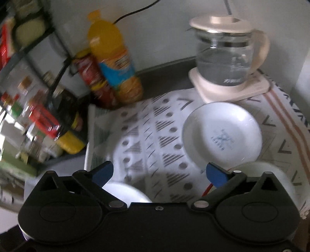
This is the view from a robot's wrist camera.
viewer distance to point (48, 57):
29.3cm
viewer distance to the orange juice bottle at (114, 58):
29.5cm
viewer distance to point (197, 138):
31.1cm
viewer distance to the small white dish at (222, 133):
30.8cm
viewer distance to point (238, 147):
28.2cm
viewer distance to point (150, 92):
42.6cm
